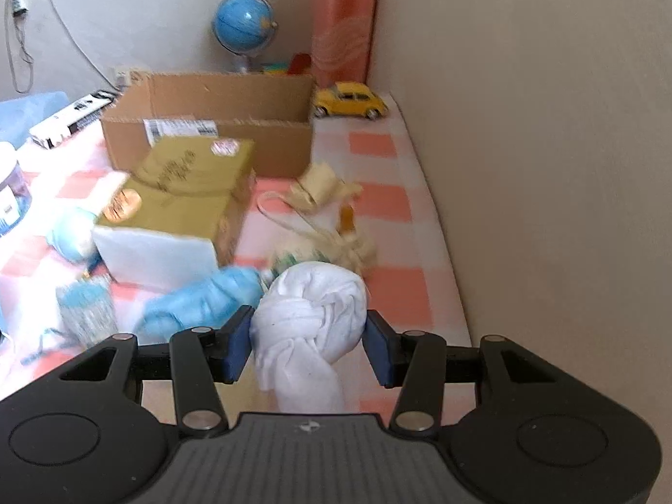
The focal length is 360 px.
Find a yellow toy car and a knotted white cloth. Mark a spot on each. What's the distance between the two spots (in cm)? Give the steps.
Yellow toy car: pixel (347, 100), depth ≈ 47.5 cm
Knotted white cloth: pixel (310, 318), depth ≈ 12.2 cm
Difference in the image plane ≈ 21.9 cm
Depth difference = 47.5 - 12.2 = 35.3 cm
Total distance = √(difference in the image plane² + depth difference²) = √(21.9² + 35.3²) = 41.5 cm
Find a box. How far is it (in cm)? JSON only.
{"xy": [266, 110], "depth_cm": 44.4}
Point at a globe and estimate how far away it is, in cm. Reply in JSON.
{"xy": [245, 25], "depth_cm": 98.2}
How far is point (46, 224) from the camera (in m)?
0.303
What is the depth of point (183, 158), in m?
0.279
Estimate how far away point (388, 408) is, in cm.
19.7
